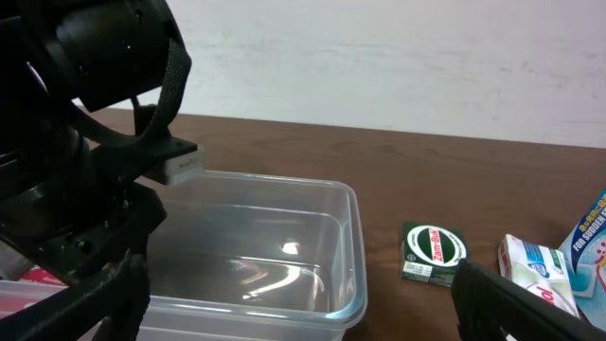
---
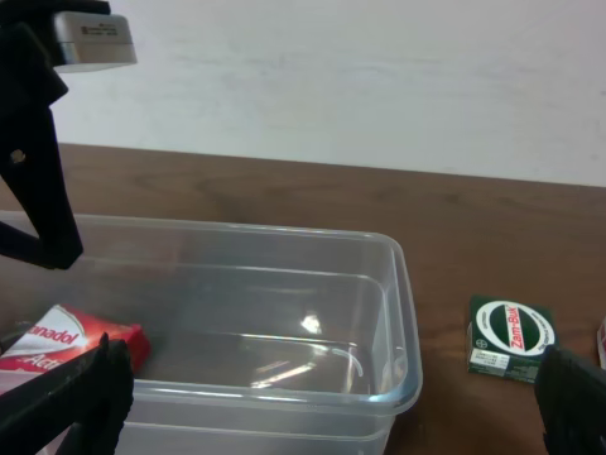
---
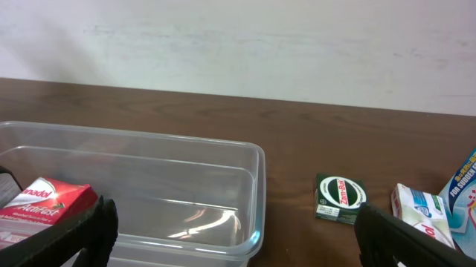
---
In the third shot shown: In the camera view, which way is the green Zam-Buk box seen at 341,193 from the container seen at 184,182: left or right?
Right

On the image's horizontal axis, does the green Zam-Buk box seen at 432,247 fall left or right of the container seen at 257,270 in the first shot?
Right

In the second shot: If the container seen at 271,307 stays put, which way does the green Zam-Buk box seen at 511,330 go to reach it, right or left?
Left

